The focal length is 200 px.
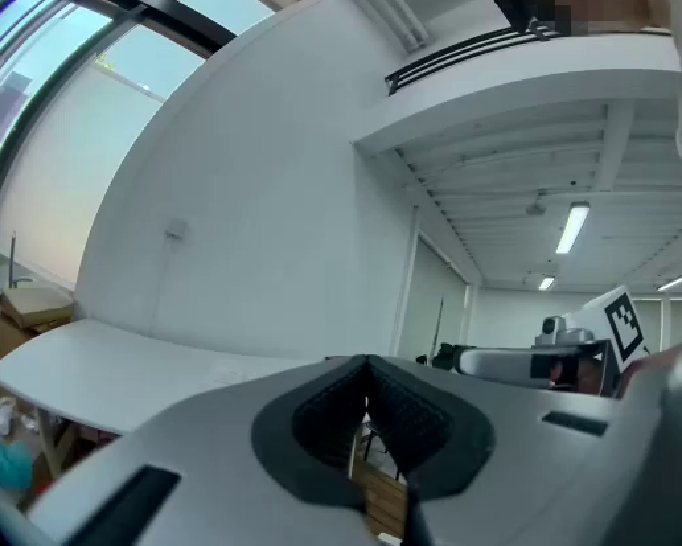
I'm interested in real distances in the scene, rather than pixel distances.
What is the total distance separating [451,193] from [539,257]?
7.047ft

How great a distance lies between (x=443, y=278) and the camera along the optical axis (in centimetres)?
305.4

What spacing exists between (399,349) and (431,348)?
1006mm

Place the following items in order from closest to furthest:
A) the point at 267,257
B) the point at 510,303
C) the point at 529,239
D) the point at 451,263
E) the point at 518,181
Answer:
the point at 267,257
the point at 518,181
the point at 529,239
the point at 451,263
the point at 510,303

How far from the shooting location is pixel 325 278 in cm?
132.8

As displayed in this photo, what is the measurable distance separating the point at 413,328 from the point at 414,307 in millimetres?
291

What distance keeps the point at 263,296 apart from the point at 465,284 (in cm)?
431.4

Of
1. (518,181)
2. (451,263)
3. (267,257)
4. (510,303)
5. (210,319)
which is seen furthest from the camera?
(510,303)

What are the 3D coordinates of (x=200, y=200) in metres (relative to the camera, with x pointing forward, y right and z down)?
(0.821, -0.672, -0.329)

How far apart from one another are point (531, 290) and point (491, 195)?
10.855ft

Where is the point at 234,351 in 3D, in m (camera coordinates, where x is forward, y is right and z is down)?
(0.963, -0.554, 0.405)

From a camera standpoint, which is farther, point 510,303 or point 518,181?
point 510,303

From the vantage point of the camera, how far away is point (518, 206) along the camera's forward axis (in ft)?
5.353

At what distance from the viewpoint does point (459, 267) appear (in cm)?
334.9

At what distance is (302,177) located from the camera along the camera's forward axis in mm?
1158

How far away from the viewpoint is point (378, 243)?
1666 millimetres

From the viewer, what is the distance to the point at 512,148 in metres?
1.093

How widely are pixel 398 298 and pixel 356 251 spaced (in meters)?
0.740

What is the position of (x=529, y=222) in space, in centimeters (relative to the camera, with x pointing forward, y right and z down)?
(176.5, 228.8, -59.3)

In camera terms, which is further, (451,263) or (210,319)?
(451,263)

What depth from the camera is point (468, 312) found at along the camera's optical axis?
3940mm

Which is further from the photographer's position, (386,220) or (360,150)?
(386,220)

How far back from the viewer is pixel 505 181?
55.98 inches
